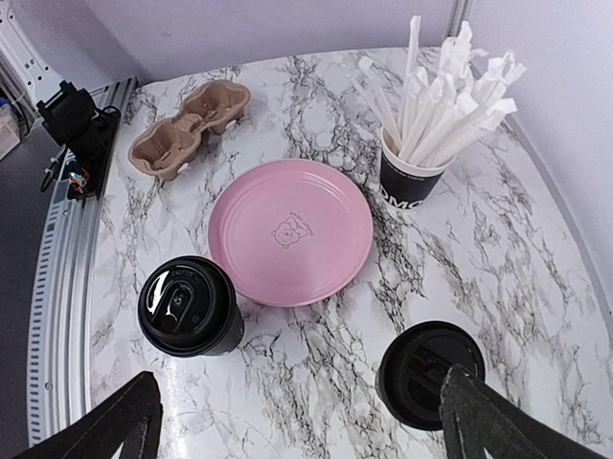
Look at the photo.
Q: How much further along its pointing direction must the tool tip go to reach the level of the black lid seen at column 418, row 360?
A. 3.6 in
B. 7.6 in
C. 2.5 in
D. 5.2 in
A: A.
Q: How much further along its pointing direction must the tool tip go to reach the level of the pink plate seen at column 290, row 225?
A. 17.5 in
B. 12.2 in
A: B.
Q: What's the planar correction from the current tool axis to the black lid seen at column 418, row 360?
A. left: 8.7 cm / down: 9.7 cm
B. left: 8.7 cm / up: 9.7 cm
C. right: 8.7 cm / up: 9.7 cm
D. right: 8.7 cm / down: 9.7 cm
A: D.
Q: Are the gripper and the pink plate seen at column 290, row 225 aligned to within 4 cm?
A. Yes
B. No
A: B.
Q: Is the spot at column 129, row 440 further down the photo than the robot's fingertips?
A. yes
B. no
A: A.
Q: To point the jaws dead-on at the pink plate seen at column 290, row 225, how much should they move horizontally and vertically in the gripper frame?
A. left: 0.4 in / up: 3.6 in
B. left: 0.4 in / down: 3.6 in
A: B.
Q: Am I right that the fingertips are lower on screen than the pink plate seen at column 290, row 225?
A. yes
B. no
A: A.
